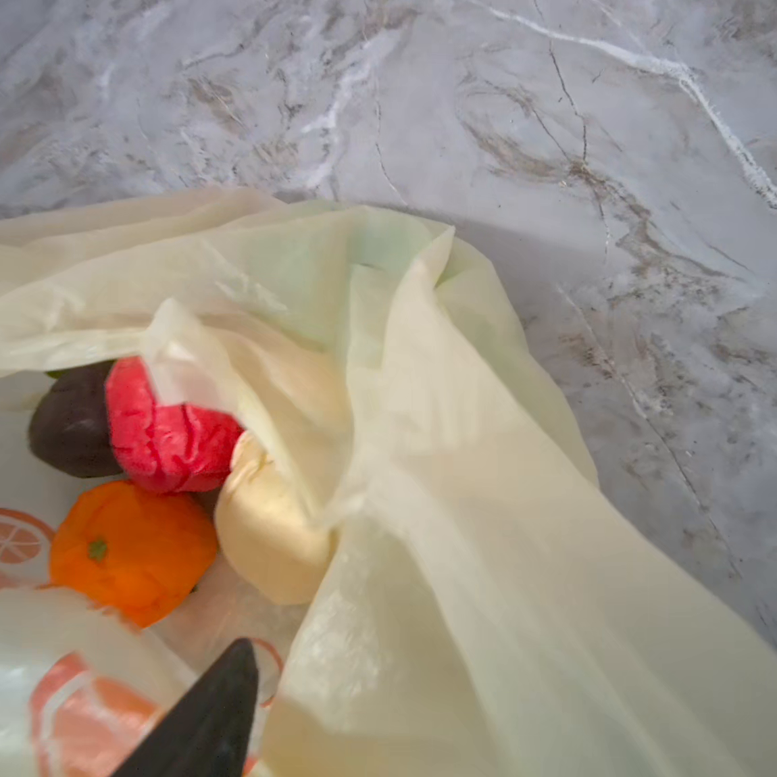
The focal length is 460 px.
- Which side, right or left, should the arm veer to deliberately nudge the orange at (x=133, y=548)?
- left
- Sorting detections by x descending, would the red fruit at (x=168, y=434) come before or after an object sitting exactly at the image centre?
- after
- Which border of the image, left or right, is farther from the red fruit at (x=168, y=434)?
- right
